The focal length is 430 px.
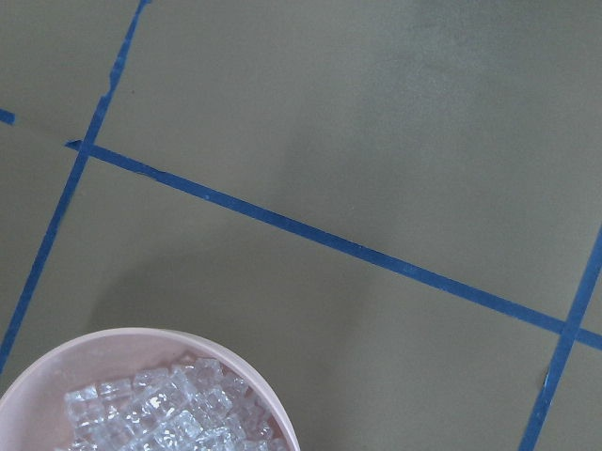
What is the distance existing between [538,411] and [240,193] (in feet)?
0.90

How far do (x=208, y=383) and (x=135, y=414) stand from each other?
2.11 inches

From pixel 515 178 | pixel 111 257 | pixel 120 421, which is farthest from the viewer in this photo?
pixel 111 257

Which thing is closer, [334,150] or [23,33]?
[334,150]

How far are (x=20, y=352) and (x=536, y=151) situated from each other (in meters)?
0.44

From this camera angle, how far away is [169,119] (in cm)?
35.8

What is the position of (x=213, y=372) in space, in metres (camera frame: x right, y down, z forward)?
(-0.064, 0.108, 0.315)

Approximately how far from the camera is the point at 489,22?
0.34 m

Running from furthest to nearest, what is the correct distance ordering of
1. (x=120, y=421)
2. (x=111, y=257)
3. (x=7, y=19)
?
(x=7, y=19), (x=111, y=257), (x=120, y=421)

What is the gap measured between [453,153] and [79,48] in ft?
1.06

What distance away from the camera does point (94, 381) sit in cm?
31.3

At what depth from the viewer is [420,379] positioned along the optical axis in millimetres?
324

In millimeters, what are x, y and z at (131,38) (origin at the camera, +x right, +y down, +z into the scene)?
(-144, -157, 367)

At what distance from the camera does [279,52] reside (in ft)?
1.16

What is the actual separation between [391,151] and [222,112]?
0.459ft

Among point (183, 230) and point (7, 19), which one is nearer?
point (183, 230)

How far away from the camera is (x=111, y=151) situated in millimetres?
362

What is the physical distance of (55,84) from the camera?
0.37 metres

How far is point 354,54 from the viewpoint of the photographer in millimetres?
346

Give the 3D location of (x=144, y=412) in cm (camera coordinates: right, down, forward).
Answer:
(-11.1, 13.2, 30.5)

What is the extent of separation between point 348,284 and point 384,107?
141mm

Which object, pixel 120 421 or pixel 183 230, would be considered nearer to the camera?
pixel 120 421

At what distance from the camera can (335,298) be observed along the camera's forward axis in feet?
1.10
